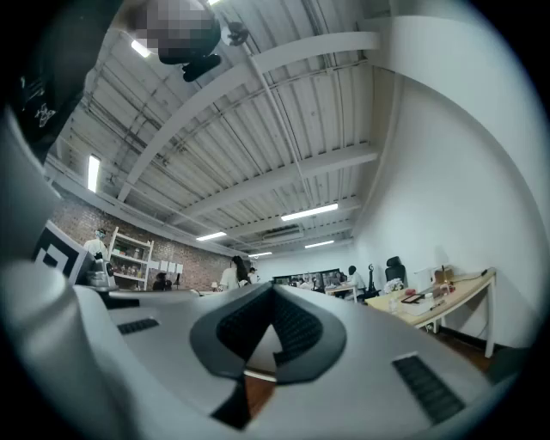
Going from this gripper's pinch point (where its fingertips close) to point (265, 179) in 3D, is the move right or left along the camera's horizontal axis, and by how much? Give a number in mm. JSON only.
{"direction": "left", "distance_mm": 194}

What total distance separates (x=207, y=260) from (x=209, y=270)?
39.8cm

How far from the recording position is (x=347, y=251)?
4831mm

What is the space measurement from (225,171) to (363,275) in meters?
5.601

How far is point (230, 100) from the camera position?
126.4 centimetres

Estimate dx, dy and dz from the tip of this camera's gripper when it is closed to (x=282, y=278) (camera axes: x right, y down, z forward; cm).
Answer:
(28.9, 252.1, 527.5)

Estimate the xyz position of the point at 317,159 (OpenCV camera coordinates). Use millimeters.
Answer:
(720, -1034, 2071)

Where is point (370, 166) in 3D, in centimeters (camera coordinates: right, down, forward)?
(188.8, -105.3, 214.3)

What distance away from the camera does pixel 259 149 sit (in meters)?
1.988

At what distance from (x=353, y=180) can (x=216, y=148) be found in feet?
9.734

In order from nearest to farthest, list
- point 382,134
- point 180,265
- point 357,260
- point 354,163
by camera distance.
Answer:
1. point 382,134
2. point 354,163
3. point 180,265
4. point 357,260

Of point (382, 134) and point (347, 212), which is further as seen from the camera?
point (347, 212)

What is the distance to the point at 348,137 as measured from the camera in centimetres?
181.4

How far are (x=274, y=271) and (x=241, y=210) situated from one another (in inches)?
125.32

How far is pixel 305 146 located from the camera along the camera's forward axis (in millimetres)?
1985

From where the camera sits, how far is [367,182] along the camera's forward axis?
252.5 centimetres

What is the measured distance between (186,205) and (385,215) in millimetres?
4833

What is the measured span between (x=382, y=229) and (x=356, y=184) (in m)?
1.278

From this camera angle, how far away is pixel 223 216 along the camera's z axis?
3.873 m

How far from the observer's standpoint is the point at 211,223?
165.40 inches

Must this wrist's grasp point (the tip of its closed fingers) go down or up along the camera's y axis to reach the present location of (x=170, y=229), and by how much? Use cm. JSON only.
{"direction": "down", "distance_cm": 30.1}

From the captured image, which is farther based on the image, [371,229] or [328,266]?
[328,266]

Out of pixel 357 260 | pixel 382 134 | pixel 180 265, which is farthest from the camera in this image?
pixel 357 260

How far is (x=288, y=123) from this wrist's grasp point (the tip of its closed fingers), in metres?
2.086

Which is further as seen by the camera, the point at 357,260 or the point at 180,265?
the point at 357,260

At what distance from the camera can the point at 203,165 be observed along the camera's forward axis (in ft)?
6.946

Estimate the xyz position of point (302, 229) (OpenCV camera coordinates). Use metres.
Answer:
(0.969, 0.397, 4.725)
